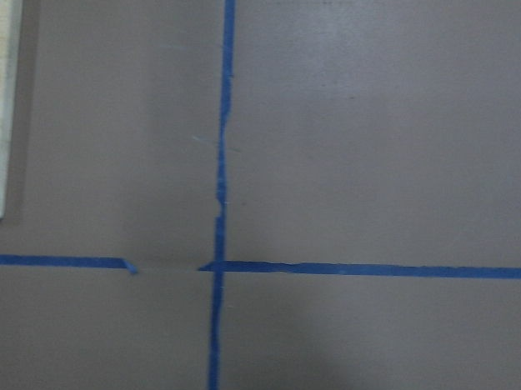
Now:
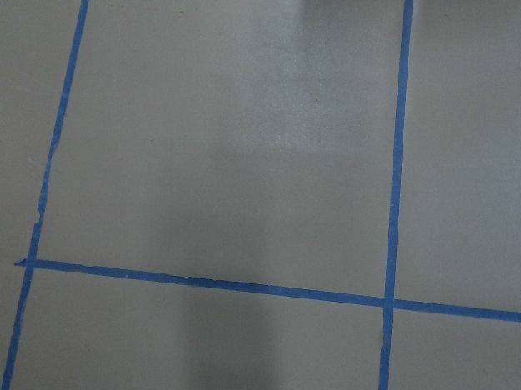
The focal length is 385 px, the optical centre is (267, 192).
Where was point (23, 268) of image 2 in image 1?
[211, 273]
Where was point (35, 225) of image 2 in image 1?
[217, 219]
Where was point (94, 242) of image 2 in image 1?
[295, 235]
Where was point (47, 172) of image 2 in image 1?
[220, 152]
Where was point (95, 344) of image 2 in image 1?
[315, 356]
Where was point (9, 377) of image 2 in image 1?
out of view
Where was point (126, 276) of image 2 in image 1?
[341, 272]
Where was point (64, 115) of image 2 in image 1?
[231, 76]
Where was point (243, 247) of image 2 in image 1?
[485, 226]
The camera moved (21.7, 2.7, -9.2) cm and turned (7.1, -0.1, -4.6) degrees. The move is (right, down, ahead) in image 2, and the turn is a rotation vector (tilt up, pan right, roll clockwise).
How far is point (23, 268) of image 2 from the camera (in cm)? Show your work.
Same point in image 1: (211, 273)
Lens distortion: small
With the camera's turn undone = (211, 273) rotated by (-7.1, 0.1, 4.6) degrees = (201, 319)
Shift in x = 201 - 23 = 178 px
Pixels from centre = 201 - 267 = -66 px
Depth = (focal length · move right - pixels from centre · move ahead) / shift = (385 · 21.7 - (-66) · (-9.2)) / 178 = (8354.5 - 607.2) / 178 = 7747.3 / 178 = 43.5 cm
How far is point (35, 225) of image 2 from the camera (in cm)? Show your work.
Same point in image 1: (217, 219)
Lens distortion: small
With the camera's turn undone = (217, 219) rotated by (-7.1, 0.1, 4.6) degrees = (213, 263)
Shift in x = 213 - 35 = 178 px
Pixels from centre = 213 - 267 = -54 px
Depth = (focal length · move right - pixels from centre · move ahead) / shift = (385 · 21.7 - (-54) · (-9.2)) / 178 = (8354.5 - 496.8) / 178 = 7857.7 / 178 = 44.1 cm
